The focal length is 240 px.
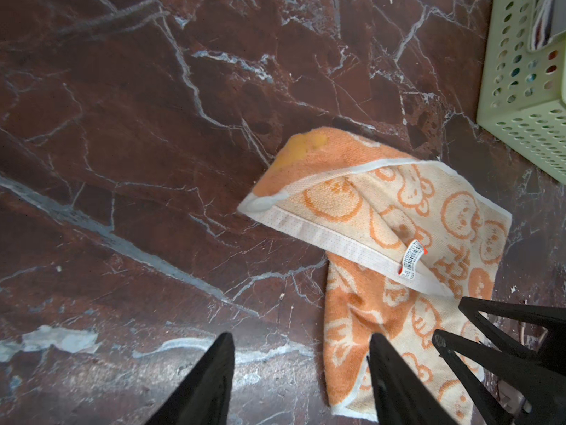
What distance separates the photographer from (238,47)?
0.172m

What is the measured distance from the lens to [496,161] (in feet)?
0.975

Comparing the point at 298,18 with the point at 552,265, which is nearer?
the point at 298,18

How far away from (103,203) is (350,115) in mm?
191

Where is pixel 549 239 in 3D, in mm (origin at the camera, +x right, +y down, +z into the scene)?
(441, 42, 357)

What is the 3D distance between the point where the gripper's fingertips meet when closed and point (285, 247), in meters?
0.097

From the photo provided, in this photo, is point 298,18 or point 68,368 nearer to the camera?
point 68,368

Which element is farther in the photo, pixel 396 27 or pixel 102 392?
pixel 396 27

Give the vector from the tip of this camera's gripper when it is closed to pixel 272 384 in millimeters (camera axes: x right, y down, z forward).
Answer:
(-14, 72, 90)

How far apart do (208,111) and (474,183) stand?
1.034 ft

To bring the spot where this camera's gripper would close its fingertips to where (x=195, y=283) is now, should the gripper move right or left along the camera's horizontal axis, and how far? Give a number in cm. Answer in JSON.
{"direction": "left", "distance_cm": 6.5}

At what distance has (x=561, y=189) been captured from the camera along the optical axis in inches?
14.70

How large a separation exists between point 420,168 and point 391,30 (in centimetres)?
13.0

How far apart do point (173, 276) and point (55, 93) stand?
0.112 metres

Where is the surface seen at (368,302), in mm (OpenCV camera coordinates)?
(73, 71, 196)

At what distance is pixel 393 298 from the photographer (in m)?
0.224

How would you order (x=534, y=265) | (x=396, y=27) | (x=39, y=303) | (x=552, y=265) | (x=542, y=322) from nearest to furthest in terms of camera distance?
(x=39, y=303)
(x=542, y=322)
(x=396, y=27)
(x=534, y=265)
(x=552, y=265)

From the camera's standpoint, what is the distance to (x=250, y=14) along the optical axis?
175 millimetres

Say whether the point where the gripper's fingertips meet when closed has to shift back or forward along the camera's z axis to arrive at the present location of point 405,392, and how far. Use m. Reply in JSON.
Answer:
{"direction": "back", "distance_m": 0.032}

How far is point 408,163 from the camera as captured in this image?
8.18 inches

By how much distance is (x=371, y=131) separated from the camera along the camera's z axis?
218 millimetres

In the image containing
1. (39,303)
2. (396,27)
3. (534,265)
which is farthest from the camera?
(534,265)

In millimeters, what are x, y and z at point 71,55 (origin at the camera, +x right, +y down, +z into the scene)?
(-115, -80, 140)

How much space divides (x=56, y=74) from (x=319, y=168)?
152mm

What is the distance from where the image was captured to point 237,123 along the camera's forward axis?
6.79 inches

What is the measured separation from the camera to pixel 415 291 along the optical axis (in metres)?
0.234

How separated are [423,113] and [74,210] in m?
0.301
